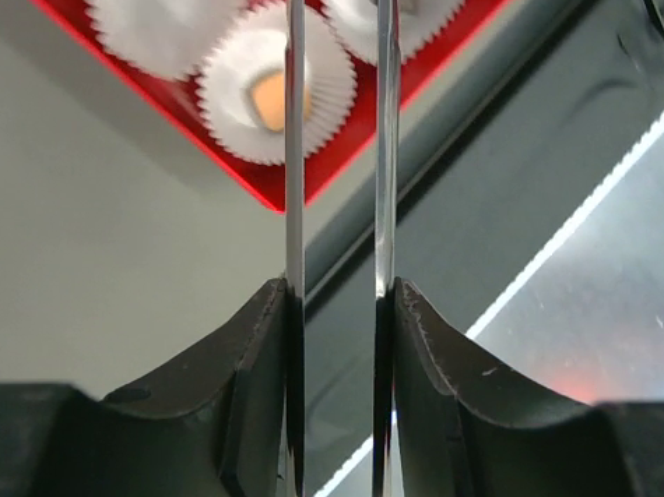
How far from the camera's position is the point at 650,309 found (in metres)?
0.50

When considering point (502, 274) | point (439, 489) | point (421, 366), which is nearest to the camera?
point (439, 489)

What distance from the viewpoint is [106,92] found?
0.25 m

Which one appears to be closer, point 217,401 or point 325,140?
point 217,401

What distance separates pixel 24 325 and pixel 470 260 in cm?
27.9

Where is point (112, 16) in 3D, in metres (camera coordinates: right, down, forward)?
(-0.087, -0.093, 0.212)

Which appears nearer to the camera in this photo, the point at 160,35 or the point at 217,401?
the point at 217,401

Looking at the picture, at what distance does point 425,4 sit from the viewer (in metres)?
0.27

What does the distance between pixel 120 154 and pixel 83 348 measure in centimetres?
11.4

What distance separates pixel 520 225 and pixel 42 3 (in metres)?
0.32

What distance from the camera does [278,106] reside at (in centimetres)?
27.2

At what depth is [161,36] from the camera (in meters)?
0.23

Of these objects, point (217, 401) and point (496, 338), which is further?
point (496, 338)

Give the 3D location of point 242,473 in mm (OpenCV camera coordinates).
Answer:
(-11, 29, 70)

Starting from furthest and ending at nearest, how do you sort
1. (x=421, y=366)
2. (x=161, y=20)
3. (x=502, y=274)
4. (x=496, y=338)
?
1. (x=496, y=338)
2. (x=502, y=274)
3. (x=161, y=20)
4. (x=421, y=366)

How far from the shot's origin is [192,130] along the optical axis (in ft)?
0.75

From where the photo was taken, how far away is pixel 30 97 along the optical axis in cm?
23.9

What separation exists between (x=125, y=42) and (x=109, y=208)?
0.09 m

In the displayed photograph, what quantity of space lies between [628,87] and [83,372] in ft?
1.31

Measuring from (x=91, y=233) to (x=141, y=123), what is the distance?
0.206 feet

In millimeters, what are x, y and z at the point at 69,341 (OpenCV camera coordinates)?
(-143, 50, 299)

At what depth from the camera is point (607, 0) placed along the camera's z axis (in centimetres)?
34.1

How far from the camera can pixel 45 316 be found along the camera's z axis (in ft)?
0.94
